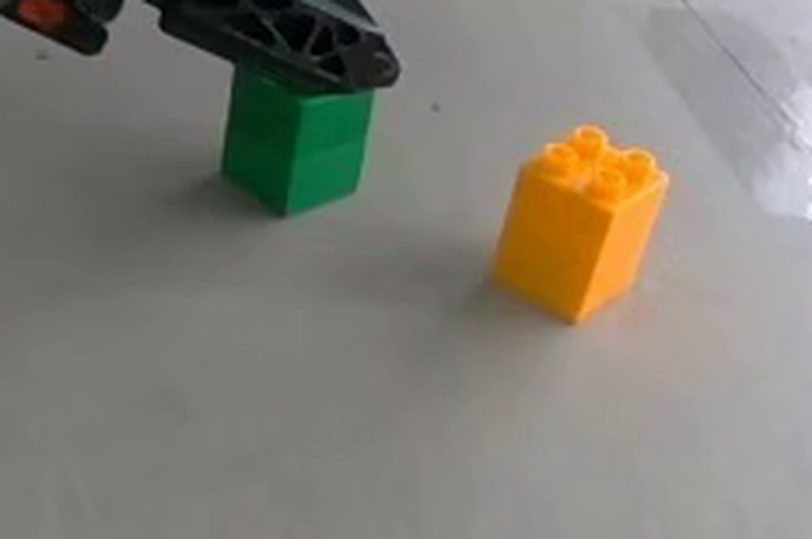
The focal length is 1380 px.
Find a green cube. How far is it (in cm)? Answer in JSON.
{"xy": [288, 145], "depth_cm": 38.6}
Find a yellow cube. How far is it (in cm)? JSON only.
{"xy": [586, 201], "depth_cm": 35.5}
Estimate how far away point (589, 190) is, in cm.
35.7
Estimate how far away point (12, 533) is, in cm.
29.6
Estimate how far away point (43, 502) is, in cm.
30.3
